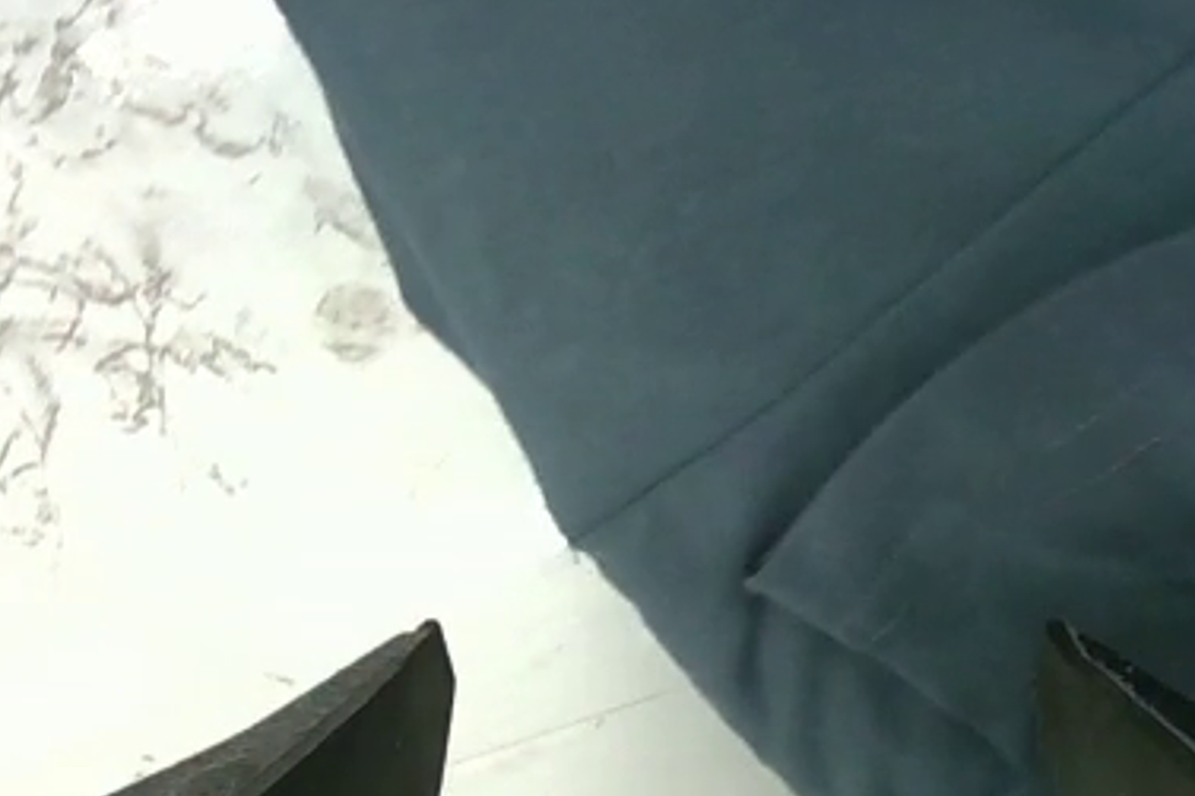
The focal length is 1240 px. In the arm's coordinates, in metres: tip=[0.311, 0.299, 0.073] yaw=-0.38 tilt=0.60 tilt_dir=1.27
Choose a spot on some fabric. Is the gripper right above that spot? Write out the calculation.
Fabric: pixel (1161, 198)
Spot straight below the gripper: (749, 590)
Gap right in the picture ≈ 0.050 m
Gap up in the picture ≈ 0.055 m
Picture right, in the arm's axes = (cos(yaw), sin(yaw)) = (cos(-0.38), sin(-0.38)) = (0.929, -0.371)
Picture up, in the arm's axes = (-sin(yaw), cos(yaw)) = (0.371, 0.929)
Move = gap right × picture right + gap up × picture up = 0.050 × (0.929, -0.371) + 0.055 × (0.371, 0.929) = (0.067, 0.033) m
Target = tip + move = (0.311, 0.299) + (0.067, 0.033) = (0.378, 0.332) m
Distance to move = √(0.067² + 0.033²) = 0.075 m
Lined up (within 0.02 m)? 0.075 ≥ 0.02, so no
